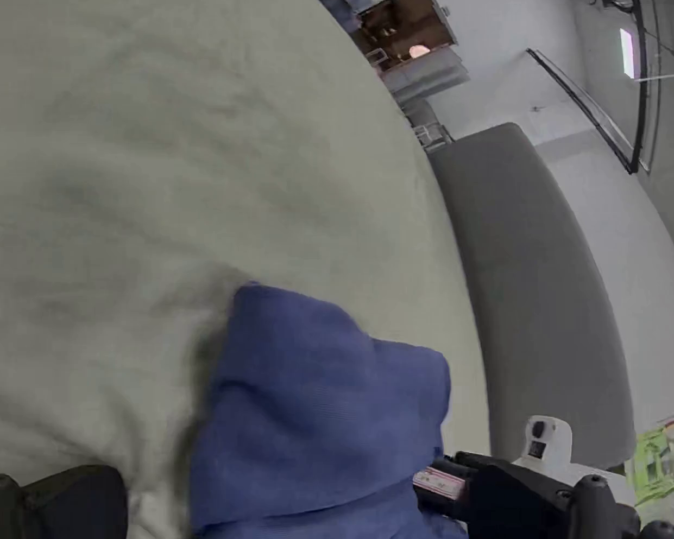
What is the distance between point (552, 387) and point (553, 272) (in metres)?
0.38

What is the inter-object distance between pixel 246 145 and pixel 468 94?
8459mm

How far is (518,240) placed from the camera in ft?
3.40

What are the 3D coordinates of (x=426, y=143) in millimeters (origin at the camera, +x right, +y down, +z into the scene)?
(1795, -2535, 5773)

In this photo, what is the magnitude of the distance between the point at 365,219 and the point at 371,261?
52 mm

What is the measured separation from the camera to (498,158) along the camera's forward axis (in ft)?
4.05

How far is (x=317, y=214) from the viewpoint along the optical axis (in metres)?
0.23

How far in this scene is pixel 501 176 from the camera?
1193 millimetres

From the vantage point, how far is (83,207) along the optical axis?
85 mm

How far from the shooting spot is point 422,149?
1.35 m

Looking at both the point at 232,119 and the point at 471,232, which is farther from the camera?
the point at 471,232

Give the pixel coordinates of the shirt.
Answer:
(315, 463)

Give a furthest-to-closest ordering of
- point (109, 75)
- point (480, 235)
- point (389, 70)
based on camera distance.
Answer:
1. point (389, 70)
2. point (480, 235)
3. point (109, 75)

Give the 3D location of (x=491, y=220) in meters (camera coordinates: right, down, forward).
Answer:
(0.612, -0.207, 1.137)

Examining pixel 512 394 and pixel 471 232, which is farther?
pixel 471 232

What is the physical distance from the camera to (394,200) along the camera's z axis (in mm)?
467

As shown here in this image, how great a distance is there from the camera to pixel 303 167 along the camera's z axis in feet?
0.79

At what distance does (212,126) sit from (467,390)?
2.128 ft
